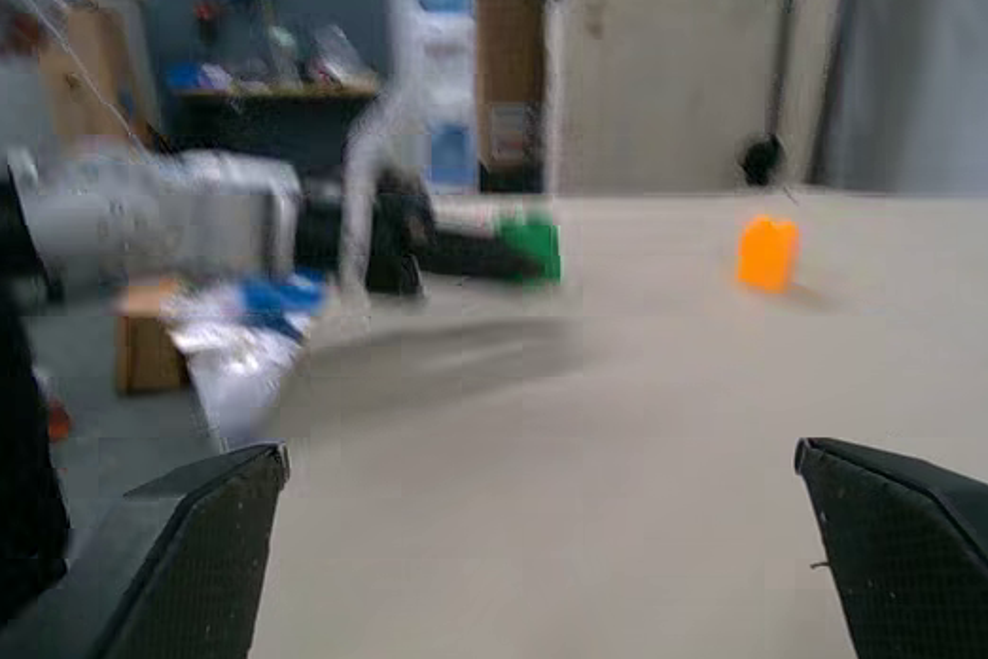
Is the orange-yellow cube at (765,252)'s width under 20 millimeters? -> No
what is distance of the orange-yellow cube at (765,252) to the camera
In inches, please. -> Approx. 20.8 inches
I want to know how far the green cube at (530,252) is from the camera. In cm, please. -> Approx. 43.7 centimeters
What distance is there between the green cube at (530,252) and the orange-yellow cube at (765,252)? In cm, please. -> Approx. 19.2 centimeters
